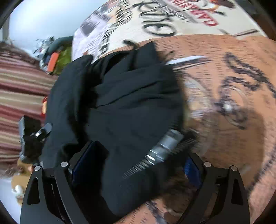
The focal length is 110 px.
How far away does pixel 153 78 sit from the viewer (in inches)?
4.57

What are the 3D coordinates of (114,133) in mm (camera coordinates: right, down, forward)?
(-24, 23, 122)

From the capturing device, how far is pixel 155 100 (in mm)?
117

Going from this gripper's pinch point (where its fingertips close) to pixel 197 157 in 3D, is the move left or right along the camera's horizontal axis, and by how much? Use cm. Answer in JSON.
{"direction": "right", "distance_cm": 5.4}

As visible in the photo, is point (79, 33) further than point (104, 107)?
Yes

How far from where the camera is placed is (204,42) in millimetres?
101

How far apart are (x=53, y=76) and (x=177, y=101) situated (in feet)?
6.34

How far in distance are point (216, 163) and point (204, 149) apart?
0.02m

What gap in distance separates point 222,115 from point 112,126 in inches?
5.10

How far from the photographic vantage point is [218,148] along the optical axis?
0.08 metres

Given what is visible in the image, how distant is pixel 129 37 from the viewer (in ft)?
0.51

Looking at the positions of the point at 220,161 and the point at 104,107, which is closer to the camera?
the point at 220,161

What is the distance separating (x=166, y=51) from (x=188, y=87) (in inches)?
2.46

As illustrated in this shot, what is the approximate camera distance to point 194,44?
110 mm

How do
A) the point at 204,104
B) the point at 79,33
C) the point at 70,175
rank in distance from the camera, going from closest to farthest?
the point at 70,175
the point at 204,104
the point at 79,33

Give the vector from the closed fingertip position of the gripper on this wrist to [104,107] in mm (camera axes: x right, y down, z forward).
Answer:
(-41, -45, 10)

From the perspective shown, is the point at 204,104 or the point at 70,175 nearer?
the point at 70,175

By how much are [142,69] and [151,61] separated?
0.064 feet

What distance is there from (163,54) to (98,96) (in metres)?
0.11

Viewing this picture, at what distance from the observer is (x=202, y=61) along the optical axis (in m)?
0.10

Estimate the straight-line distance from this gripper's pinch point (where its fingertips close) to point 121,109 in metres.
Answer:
0.04

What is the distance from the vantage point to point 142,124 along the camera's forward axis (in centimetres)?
11.4

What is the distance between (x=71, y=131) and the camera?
12.2 cm

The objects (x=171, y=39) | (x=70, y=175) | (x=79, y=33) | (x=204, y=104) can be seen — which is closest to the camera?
(x=70, y=175)

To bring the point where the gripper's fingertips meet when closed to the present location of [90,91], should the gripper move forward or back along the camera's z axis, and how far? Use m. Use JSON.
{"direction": "forward", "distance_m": 0.020}

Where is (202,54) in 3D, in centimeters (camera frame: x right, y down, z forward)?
(8.9, -7.9, 10.4)

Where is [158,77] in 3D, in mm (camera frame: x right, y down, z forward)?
(27, -41, 115)
